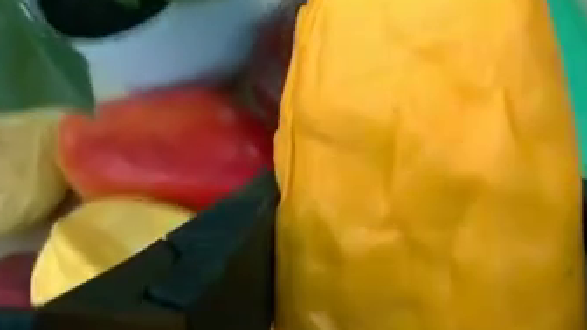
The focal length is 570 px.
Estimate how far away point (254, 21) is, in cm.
28.6
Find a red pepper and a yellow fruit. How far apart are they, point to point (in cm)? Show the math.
Red pepper: at (173, 147), depth ≈ 25.0 cm
Yellow fruit: at (432, 318), depth ≈ 7.7 cm
Gap in the image plane ≈ 9.3 cm
Depth gap = 25.0 - 7.7 = 17.3 cm
Distance = sqrt(gap in the image plane^2 + depth gap^2) = sqrt(9.3^2 + 17.3^2) = 19.6 cm
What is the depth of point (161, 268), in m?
0.068
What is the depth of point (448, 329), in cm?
7.7
